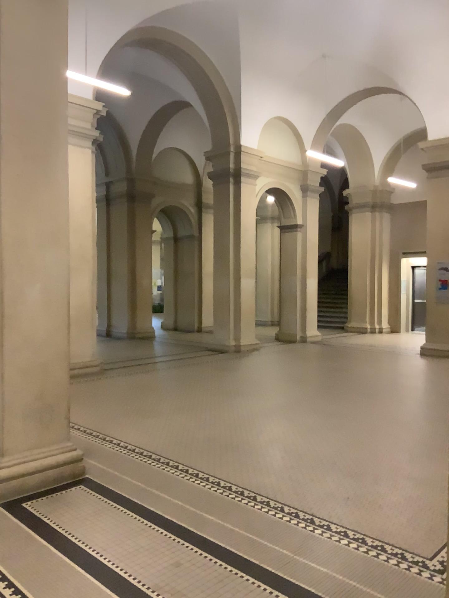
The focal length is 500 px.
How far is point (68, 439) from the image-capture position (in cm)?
417

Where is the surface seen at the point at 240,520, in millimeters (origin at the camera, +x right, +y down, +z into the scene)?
(113, 1494, 3266)

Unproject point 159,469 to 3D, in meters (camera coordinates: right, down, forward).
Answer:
(-0.54, 1.48, 4.16)

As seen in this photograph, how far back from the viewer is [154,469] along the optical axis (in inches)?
164

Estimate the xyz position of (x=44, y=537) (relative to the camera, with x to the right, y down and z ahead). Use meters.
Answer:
(-1.10, 1.51, 3.08)

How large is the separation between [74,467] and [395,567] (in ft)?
8.13

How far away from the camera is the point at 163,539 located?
3.03 meters

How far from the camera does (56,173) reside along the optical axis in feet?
12.9

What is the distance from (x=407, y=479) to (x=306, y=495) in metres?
0.90

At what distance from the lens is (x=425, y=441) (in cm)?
480

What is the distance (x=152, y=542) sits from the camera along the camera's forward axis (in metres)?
3.01

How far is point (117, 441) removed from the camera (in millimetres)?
4750

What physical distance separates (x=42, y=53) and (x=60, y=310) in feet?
6.55

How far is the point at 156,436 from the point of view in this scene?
4883 mm

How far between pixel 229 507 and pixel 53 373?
5.57 feet

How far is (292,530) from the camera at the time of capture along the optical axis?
10.3ft

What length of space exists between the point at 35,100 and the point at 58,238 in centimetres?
106
